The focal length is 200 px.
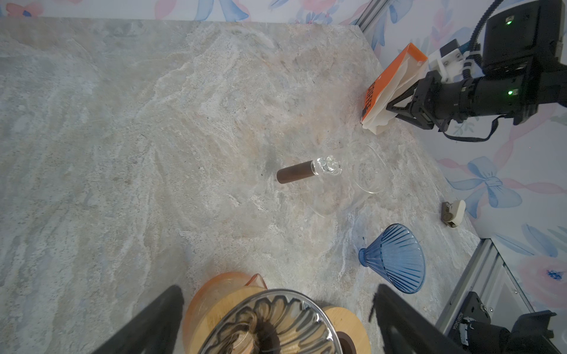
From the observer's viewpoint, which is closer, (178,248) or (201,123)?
(178,248)

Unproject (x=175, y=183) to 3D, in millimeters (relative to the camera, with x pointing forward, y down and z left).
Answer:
(278, 3, 145)

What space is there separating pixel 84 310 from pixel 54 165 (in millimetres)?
156

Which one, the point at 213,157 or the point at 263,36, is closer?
the point at 213,157

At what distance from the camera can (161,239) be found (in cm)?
25.2

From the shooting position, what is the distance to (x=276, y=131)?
377 millimetres

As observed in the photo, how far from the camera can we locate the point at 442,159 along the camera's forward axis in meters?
0.612

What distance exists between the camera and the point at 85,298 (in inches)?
8.24

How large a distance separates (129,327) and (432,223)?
0.609m

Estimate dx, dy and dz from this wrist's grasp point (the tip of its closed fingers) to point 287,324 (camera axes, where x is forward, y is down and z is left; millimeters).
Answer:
(70, 60, -7)

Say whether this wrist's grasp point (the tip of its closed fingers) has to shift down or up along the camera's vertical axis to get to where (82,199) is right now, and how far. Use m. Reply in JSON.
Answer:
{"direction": "up", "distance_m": 0.031}

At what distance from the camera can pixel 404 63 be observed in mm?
431

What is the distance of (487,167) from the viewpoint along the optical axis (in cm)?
53.9

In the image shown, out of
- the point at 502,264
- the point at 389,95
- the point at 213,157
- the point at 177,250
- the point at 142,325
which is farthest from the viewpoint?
the point at 502,264

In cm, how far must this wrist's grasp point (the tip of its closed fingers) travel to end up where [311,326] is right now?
8.5

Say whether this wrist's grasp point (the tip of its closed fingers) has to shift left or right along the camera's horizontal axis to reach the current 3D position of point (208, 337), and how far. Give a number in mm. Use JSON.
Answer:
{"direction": "left", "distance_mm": 40}

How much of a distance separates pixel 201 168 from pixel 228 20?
329 millimetres

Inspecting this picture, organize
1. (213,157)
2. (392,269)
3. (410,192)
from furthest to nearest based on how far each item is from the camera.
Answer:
1. (410,192)
2. (392,269)
3. (213,157)

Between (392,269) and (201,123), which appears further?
(392,269)

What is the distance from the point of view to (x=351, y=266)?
1.178 feet

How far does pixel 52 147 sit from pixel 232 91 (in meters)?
0.250

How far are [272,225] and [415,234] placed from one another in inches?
14.04

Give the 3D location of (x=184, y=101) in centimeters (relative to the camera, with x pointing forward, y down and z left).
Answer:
(31.8, -12.0, 15.2)

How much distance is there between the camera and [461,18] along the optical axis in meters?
0.489

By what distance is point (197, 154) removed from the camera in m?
0.302

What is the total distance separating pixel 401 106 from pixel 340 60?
0.215 m

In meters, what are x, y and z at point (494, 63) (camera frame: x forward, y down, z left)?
(0.270, -0.150, -0.293)
